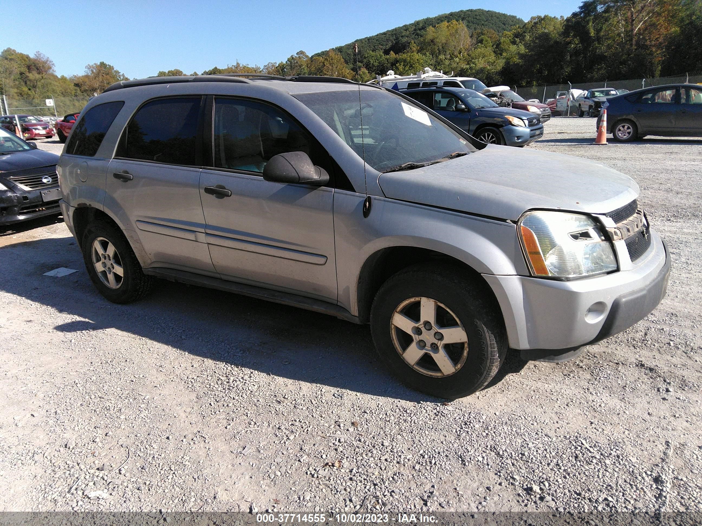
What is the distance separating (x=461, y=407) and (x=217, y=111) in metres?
2.69

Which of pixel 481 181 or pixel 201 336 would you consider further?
pixel 201 336

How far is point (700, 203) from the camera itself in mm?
7023

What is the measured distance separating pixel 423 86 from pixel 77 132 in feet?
68.2

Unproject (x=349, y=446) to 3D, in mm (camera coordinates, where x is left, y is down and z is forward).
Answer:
(8, 977, 2758)

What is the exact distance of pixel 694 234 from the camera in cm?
577

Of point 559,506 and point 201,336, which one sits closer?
point 559,506

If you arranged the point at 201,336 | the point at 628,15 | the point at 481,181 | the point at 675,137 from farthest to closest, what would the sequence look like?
the point at 628,15 → the point at 675,137 → the point at 201,336 → the point at 481,181

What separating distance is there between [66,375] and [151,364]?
571mm

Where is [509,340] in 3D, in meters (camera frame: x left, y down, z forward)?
(-0.86, 0.42, 2.82)

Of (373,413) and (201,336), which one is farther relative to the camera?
(201,336)

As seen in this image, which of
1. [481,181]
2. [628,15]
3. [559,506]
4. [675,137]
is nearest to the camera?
[559,506]

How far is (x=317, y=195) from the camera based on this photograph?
130 inches

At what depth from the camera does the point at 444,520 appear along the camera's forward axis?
88.7 inches

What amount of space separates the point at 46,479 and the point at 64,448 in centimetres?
24

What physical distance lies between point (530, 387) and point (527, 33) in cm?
8611

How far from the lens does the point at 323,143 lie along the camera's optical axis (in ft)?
10.9

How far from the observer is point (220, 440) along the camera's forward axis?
2850 millimetres

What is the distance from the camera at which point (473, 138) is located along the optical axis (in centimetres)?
446

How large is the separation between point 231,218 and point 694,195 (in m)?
6.96

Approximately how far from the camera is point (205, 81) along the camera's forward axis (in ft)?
13.3

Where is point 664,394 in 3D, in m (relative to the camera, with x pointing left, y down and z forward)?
(-1.82, 0.77, 3.02)

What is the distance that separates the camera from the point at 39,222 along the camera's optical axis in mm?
8695
